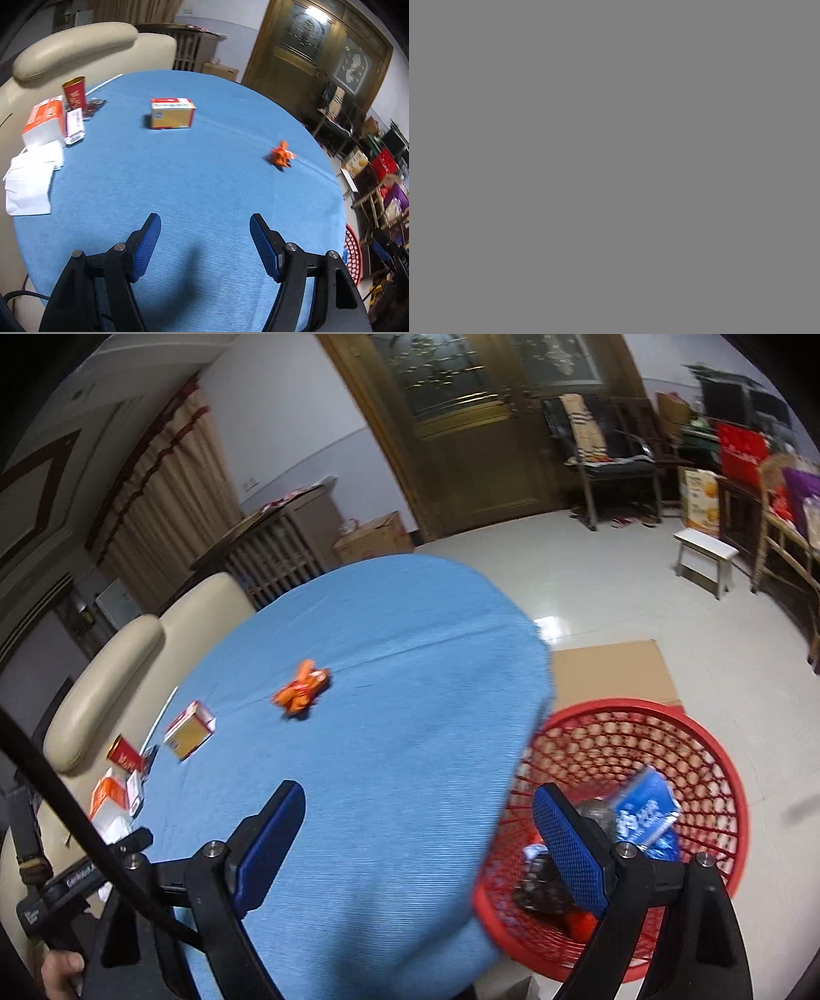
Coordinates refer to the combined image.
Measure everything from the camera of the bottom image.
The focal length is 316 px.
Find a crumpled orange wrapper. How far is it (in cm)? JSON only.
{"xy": [303, 694], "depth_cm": 33.5}
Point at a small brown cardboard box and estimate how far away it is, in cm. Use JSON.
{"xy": [188, 730], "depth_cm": 38.7}
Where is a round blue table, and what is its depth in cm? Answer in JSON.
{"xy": [390, 723], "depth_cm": 27.5}
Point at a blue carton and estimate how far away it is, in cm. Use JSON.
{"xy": [646, 813], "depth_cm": 20.2}
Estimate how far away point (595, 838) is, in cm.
7.3
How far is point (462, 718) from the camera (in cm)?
24.6
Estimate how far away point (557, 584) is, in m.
1.382
